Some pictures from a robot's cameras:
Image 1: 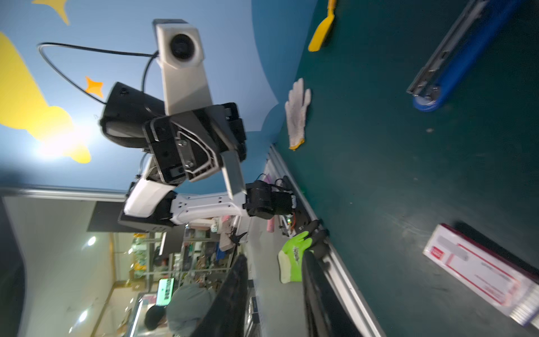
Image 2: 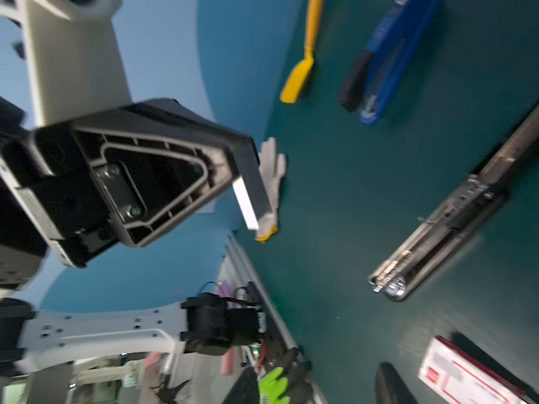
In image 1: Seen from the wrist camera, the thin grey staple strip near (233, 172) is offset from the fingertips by 3 cm left.
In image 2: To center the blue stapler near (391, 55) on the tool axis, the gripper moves 10 cm right and 9 cm up.
